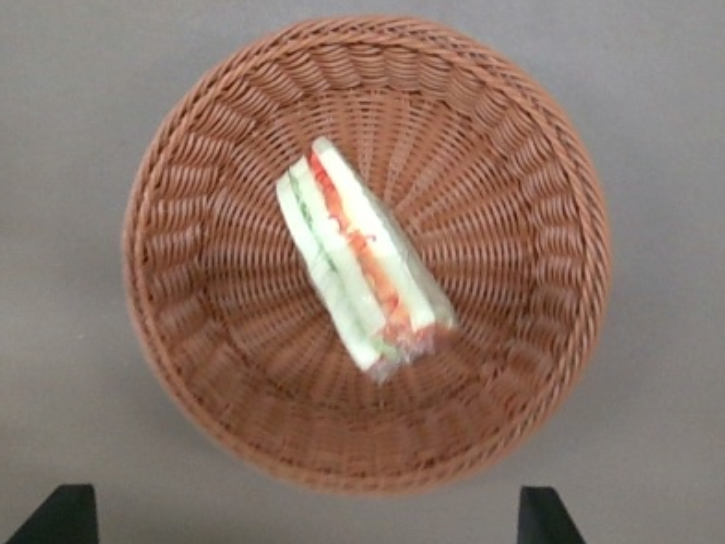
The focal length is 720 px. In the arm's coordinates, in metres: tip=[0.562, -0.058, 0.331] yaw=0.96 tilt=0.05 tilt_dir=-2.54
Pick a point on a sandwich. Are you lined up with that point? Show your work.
Sandwich: pixel (362, 260)
Spot straight below the gripper: (361, 309)
Offset right in the picture ~ 0.001 m
Offset up in the picture ~ 0.024 m
Picture right, in the arm's axes = (cos(yaw), sin(yaw)) = (cos(0.96), sin(0.96)) = (0.574, 0.819)
Picture up, in the arm's axes = (-sin(yaw), cos(yaw)) = (-0.819, 0.574)
Move = offset right * picture right + offset up * picture up = 0.001 * (0.574, 0.819) + 0.024 * (-0.819, 0.574) = (-0.019, 0.015) m
Goal = tip + move = (0.562, -0.058) + (-0.019, 0.015) = (0.543, -0.043) m
Length of the move = sqrt((-0.019)**2 + 0.015**2) = 0.024 m
Lined up (within 0.02 m)? 0.024 >= 0.02, so no
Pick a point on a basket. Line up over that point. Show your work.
Basket: pixel (187, 316)
Spot straight below the gripper: (361, 309)
Offset right in the picture ~ -0.120 m
Offset up in the picture ~ -0.023 m
Picture right, in the arm's axes = (cos(yaw), sin(yaw)) = (cos(0.96), sin(0.96)) = (0.574, 0.819)
Picture up, in the arm's axes = (-sin(yaw), cos(yaw)) = (-0.819, 0.574)
Move = offset right * picture right + offset up * picture up = -0.120 * (0.574, 0.819) + (-0.023) * (-0.819, 0.574) = (-0.050, -0.111) m
Goal = tip + move = (0.562, -0.058) + (-0.050, -0.111) = (0.512, -0.169) m
Length of the move = sqrt((-0.050)**2 + (-0.111)**2) = 0.122 m
Lined up already (within 0.02 m)? 0.122 >= 0.02, so no
